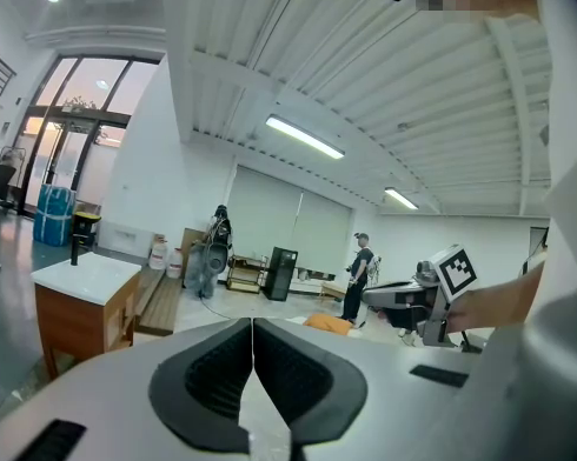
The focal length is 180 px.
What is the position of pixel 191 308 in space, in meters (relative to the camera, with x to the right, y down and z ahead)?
(-1.274, 1.073, 2.040)

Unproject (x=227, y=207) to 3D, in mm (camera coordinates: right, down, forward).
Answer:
(-1252, -489, 3541)

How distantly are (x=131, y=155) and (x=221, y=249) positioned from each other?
8.565ft

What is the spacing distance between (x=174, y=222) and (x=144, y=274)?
120.8 centimetres

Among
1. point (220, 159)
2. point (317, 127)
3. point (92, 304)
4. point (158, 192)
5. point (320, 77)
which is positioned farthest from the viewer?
point (220, 159)

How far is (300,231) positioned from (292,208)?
60.0cm

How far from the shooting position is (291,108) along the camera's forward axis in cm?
210.0

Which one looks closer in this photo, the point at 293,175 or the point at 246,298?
the point at 246,298

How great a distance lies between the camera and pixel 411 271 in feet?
14.960

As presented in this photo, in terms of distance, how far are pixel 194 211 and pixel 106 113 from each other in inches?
124.00

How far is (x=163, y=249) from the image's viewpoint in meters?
2.550

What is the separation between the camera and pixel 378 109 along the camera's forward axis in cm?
185.2

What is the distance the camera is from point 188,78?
1437 mm

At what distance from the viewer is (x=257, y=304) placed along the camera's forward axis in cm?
302.3

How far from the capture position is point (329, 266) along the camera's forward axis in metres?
5.021

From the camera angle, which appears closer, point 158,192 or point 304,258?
point 158,192

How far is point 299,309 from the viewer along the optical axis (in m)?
3.336

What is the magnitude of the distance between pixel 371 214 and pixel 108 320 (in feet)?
20.981

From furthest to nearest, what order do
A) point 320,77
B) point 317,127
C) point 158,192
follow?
point 158,192, point 317,127, point 320,77

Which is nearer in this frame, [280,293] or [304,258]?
[280,293]

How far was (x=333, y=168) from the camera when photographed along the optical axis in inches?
151.40

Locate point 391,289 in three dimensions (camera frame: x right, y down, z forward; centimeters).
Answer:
(17.6, 9.7, 28.2)

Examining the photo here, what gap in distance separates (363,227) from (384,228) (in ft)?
2.498
